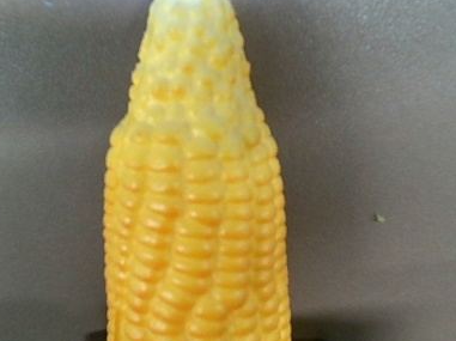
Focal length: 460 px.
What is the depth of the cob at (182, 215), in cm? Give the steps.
Actual size ≈ 4.5 cm
Edges: (104, 218), (285, 212)
Size in the image = √((285 − 104)² + (218 − 212)²) = 181 px
Depth = focal length × actual size ÷ size in the image = 460 × 4.5 ÷ 181 = 11.4 cm
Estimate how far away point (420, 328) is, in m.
0.146
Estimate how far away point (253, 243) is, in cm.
10.7
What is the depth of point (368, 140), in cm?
12.8
